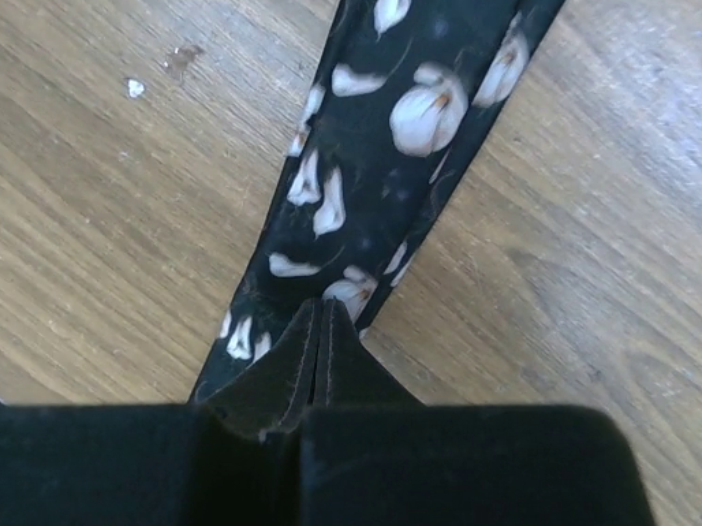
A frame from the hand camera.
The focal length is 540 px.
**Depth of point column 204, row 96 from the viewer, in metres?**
0.142

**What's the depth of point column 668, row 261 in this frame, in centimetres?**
13.6

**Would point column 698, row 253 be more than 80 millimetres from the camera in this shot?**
yep

